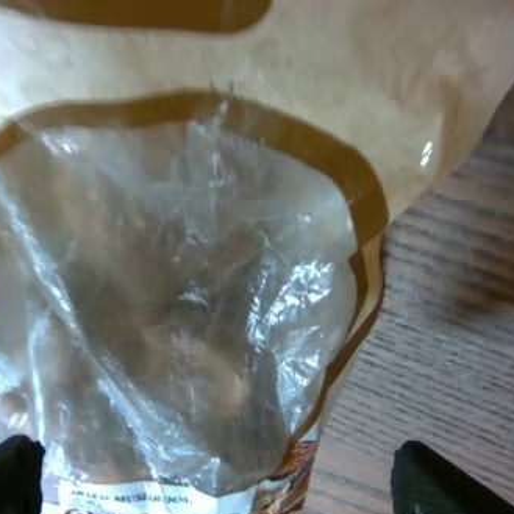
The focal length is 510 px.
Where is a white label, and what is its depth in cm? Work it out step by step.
Position in the image: (172, 506)
Edge pixels: (59, 503), (249, 512)
Span in the image = √((249 - 59)² + (512 - 503)²) = 190 px
Physical span ≈ 4.7 cm
Depth = focal length × physical span / span in the image = 510 × 4.7 / 190 = 12.6 cm
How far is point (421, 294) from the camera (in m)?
0.107
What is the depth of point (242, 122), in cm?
7.5
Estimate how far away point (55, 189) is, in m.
0.085
